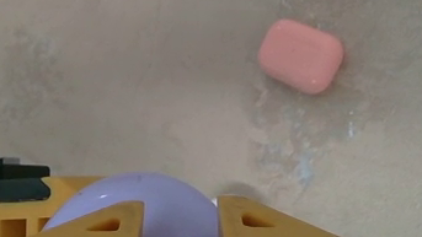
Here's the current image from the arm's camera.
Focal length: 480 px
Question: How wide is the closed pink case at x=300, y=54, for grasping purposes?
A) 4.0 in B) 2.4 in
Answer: B

